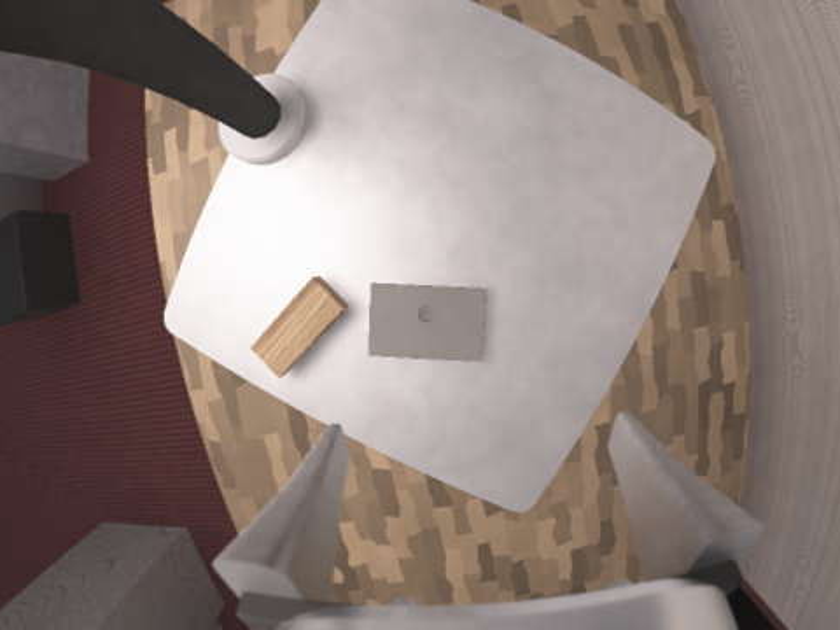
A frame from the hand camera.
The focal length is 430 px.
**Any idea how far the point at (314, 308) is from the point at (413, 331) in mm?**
90

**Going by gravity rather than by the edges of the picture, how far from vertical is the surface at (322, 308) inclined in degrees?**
90

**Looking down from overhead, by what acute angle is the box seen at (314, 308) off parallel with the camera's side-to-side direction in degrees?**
45

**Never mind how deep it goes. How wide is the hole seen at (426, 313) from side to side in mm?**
15

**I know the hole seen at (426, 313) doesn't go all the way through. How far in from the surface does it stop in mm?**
5

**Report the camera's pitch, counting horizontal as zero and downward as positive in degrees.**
82

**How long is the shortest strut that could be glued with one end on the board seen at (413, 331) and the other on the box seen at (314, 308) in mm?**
20

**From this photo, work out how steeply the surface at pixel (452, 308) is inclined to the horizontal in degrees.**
0

